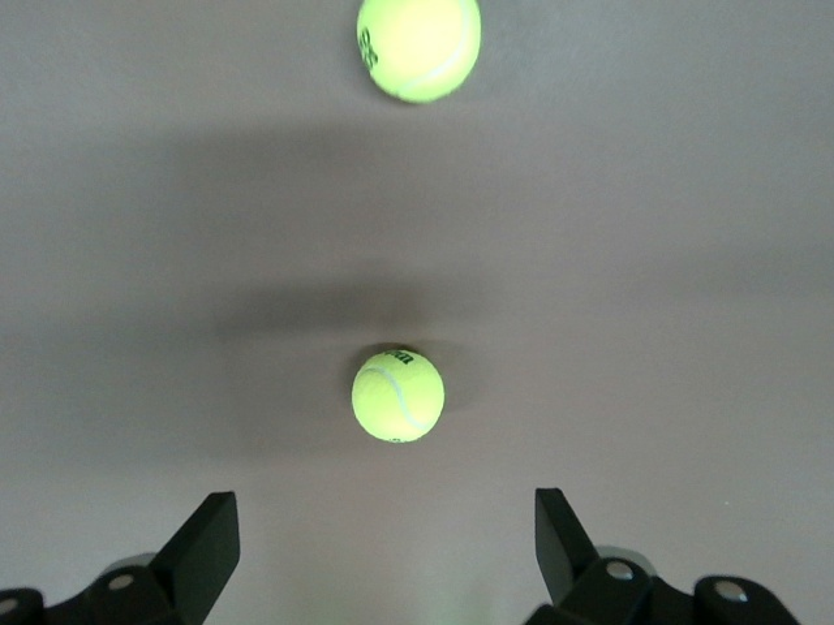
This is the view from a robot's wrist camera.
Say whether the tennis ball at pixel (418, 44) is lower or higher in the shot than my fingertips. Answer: higher
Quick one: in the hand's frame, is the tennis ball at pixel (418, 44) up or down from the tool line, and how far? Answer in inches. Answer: up by 7 inches
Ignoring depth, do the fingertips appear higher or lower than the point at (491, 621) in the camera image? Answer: higher
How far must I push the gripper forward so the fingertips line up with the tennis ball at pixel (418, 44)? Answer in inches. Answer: 4 inches
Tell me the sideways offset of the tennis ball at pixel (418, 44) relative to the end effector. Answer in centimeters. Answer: 1 centimeter to the right
